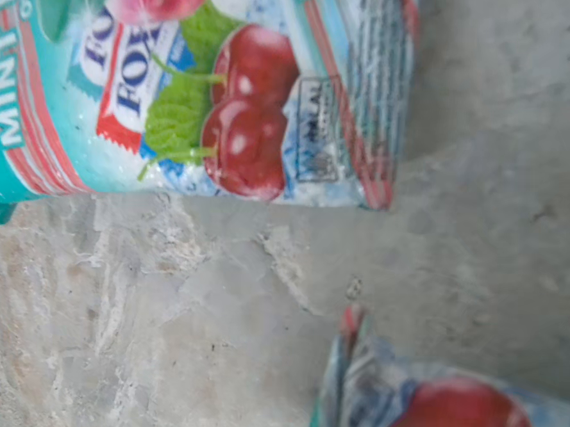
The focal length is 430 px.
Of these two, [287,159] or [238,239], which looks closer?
[287,159]

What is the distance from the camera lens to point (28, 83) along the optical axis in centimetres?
11.2

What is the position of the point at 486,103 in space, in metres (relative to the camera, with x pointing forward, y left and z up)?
(0.102, -0.039, 0.020)

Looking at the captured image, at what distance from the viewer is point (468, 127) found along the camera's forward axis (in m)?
0.103

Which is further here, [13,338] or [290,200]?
[13,338]

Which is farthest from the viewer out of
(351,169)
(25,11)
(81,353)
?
(81,353)

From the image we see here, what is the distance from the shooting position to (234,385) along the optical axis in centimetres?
12.1

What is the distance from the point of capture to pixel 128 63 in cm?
10.1

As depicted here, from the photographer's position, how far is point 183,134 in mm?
99

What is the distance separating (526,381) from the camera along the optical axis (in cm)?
9.6

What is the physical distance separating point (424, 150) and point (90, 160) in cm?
8.0

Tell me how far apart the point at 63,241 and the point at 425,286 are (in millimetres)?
125

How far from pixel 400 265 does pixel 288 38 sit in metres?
0.053

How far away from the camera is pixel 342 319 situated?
0.109 meters

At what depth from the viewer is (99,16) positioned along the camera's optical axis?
0.103 meters

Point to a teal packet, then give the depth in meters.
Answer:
[181,38], 0.099 meters

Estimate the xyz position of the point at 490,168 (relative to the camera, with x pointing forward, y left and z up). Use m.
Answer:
(0.101, -0.040, 0.007)
